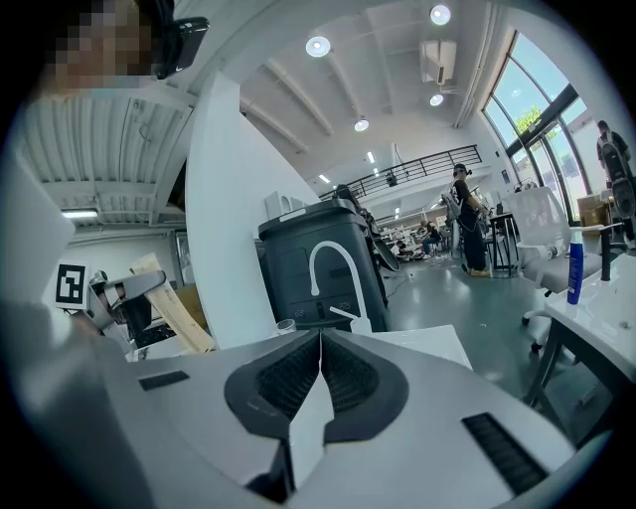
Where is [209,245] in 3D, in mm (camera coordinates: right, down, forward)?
(-451, -43, 524)

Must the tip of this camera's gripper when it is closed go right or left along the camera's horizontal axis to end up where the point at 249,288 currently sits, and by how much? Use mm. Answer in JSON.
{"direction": "left", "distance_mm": 322}

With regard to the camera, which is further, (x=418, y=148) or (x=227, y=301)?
(x=418, y=148)

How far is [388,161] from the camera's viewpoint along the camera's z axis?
186.06 inches

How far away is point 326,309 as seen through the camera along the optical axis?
68.3cm

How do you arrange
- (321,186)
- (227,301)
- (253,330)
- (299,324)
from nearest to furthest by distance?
(227,301) → (253,330) → (299,324) → (321,186)

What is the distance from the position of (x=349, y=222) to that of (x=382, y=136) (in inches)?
226.17

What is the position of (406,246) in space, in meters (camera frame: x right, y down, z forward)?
(2.764, -0.307, 4.421)

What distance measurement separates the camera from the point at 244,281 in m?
0.636

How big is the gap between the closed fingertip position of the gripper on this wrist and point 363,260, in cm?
60.3

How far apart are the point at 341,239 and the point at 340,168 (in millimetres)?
5848

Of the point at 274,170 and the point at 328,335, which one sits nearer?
the point at 328,335

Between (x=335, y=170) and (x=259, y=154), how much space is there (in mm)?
4088

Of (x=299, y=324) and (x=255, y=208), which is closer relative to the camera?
(x=299, y=324)

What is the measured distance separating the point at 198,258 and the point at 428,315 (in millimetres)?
2235

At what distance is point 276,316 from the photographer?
0.767 metres

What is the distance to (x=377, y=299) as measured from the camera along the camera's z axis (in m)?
0.675

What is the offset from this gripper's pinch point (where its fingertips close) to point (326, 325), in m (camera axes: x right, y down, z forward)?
(0.035, 0.286, 0.579)

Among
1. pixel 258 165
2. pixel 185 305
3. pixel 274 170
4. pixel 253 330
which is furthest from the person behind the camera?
pixel 274 170

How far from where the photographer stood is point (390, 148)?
173.37 inches

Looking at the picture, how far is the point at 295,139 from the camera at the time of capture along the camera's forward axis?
181.89 inches

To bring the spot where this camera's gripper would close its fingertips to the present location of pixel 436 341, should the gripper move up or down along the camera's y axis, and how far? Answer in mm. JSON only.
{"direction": "down", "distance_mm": 181}

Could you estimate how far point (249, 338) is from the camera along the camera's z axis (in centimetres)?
58.2

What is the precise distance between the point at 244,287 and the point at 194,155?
2.313 ft

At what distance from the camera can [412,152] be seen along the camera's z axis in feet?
13.705

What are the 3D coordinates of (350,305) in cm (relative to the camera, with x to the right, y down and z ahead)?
(13.5, 22.9, 65.7)

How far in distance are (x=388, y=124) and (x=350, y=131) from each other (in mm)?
1347
